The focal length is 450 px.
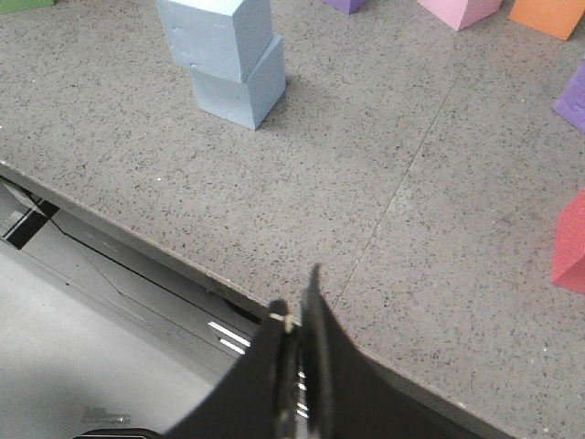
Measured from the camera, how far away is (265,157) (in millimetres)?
386

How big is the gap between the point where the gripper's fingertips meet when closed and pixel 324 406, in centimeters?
4.6

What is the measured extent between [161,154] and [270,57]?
12.4 centimetres

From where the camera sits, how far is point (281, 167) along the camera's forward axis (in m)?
0.379

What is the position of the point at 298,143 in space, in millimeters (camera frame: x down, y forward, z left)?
(-58, 393, -8)

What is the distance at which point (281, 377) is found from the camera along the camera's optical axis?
0.080 m

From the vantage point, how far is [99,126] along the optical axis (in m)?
0.407

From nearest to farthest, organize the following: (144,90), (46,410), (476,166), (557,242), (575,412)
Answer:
(575,412)
(557,242)
(476,166)
(144,90)
(46,410)

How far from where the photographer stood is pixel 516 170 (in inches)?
14.69

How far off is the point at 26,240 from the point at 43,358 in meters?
0.713

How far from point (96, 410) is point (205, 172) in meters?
1.007

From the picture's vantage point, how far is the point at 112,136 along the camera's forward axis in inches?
15.77

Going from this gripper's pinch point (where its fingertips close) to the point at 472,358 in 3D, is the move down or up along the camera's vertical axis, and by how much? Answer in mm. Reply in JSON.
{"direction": "down", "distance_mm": 65}

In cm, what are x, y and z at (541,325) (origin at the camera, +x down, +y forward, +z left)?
(7.8, 30.5, -16.9)

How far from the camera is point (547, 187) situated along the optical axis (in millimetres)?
364

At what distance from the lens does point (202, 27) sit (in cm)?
31.8

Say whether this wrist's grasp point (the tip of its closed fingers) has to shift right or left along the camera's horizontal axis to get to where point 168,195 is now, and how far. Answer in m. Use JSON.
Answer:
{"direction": "left", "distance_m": 0.102}

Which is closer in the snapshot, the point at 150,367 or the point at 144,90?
the point at 144,90

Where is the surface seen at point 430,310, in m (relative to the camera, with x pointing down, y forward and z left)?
(0.070, 0.312, -0.098)

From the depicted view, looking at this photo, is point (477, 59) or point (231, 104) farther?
point (477, 59)

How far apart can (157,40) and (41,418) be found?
3.487 feet

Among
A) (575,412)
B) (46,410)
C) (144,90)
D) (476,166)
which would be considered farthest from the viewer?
(46,410)

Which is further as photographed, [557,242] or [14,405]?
[14,405]

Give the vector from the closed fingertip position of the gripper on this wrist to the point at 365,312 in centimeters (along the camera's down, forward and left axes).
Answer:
(4.0, 19.6, -4.9)

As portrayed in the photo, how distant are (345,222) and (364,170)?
0.053 meters

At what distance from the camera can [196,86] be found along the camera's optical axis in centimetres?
39.2

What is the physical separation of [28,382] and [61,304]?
21.3 cm
